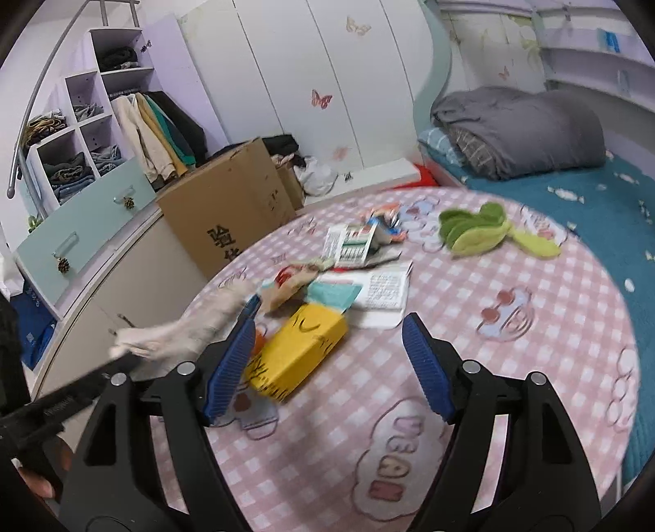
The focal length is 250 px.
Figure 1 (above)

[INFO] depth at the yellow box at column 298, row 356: 18.0 cm.
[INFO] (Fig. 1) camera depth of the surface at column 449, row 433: 12.5 cm.
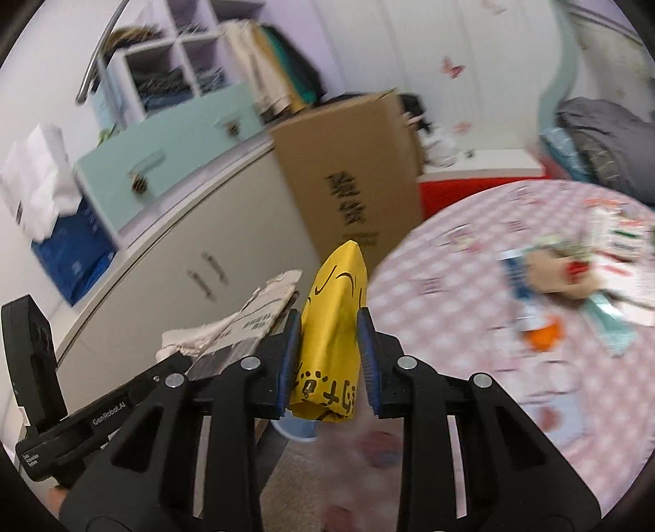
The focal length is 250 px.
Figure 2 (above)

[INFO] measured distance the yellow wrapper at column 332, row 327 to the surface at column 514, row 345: 15.3 cm.
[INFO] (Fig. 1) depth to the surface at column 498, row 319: 17.8 cm.
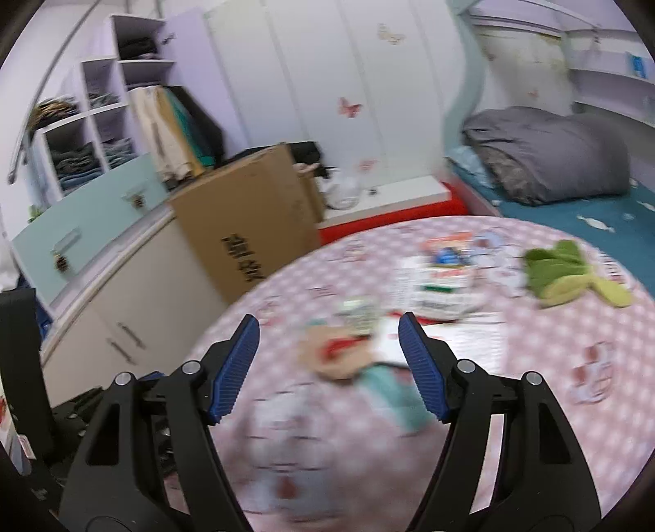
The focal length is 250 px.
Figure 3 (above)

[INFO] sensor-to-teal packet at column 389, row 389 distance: 17.4 cm.
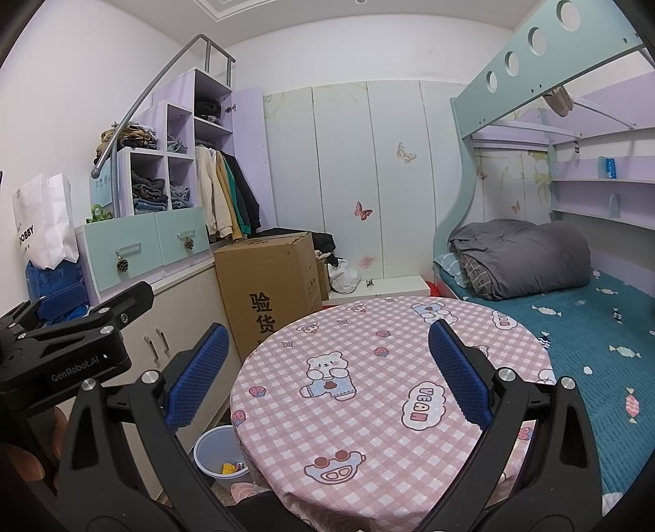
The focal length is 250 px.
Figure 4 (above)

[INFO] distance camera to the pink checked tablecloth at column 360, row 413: 29.2 cm.
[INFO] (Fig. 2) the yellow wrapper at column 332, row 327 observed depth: 10.9 cm.
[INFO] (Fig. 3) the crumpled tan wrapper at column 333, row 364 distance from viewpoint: 18.2 cm.
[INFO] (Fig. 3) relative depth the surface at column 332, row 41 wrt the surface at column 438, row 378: 94.1 cm.
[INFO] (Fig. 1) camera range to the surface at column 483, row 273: 22.3 cm.
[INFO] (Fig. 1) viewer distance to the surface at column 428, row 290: 23.6 cm.
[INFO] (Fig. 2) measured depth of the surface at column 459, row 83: 99.9 cm.
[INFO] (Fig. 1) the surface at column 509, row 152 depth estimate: 73.5 cm.
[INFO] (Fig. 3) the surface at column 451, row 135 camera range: 122.2 cm.
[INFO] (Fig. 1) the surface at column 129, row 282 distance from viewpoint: 69.9 cm.
